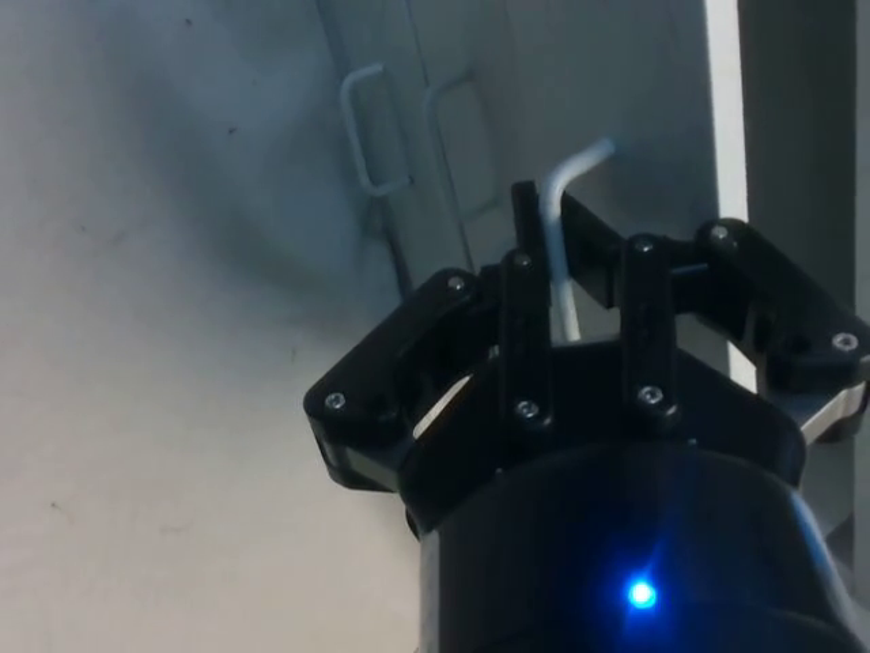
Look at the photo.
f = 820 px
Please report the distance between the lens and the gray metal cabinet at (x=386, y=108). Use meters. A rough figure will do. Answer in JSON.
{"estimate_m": 0.45}
